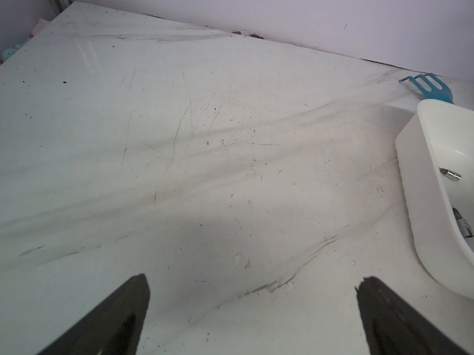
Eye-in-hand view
- the white storage box at (449, 137) forward offset from the fingertips along the approach axis: 269 millimeters
- the white storage box at (449, 137) horizontal side vs hand: right
